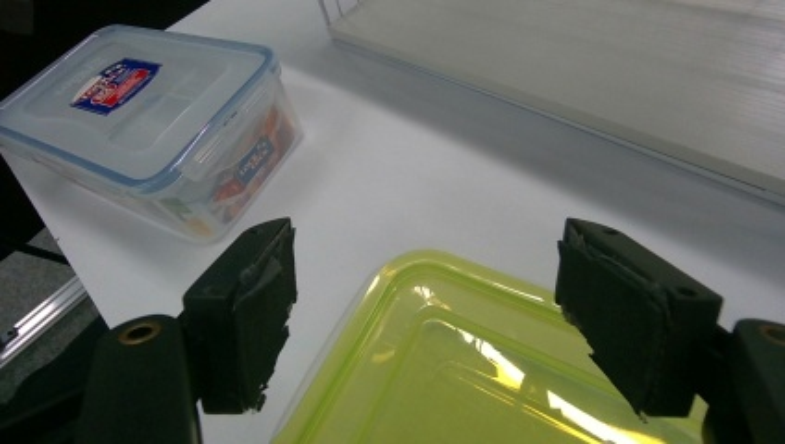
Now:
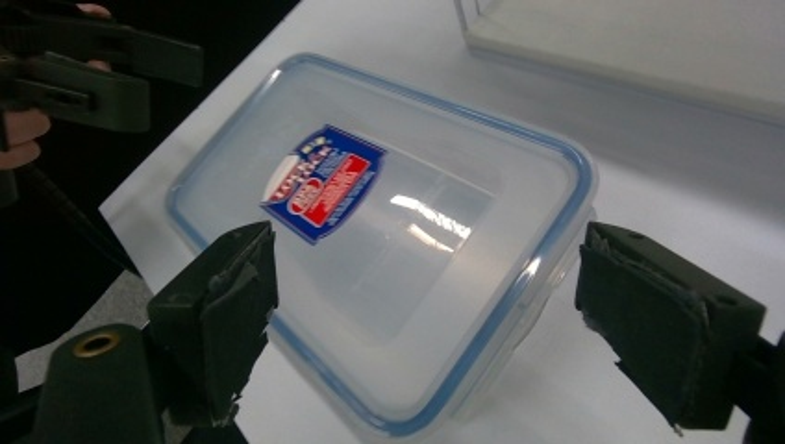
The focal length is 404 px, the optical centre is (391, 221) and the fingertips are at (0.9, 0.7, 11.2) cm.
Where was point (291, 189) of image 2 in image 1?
[94, 92]
